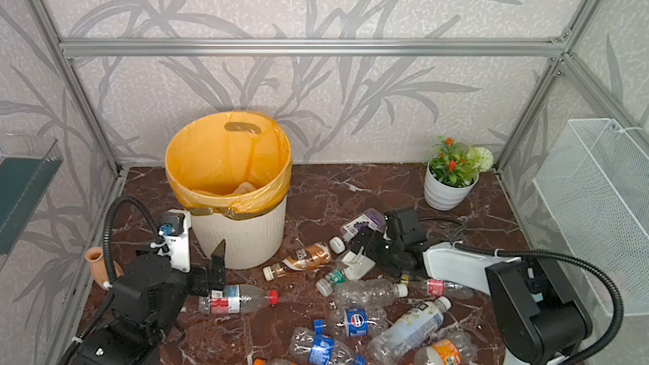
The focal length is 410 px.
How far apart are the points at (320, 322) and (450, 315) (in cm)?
30.4
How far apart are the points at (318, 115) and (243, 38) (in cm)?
29.8
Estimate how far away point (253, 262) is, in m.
0.981
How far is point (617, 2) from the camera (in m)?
0.841
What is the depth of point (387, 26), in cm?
94.9
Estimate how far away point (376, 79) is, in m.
1.056
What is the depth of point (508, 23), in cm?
94.4
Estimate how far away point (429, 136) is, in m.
1.201
